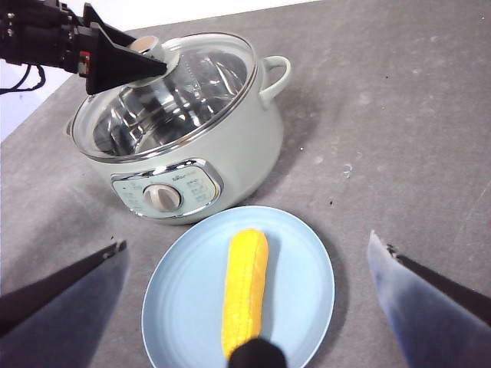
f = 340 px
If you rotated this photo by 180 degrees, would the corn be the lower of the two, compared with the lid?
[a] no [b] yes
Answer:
a
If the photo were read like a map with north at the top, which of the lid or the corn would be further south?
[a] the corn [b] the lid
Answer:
a
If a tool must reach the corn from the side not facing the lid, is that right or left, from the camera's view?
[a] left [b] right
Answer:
b
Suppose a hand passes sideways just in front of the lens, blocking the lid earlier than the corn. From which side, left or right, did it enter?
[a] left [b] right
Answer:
a
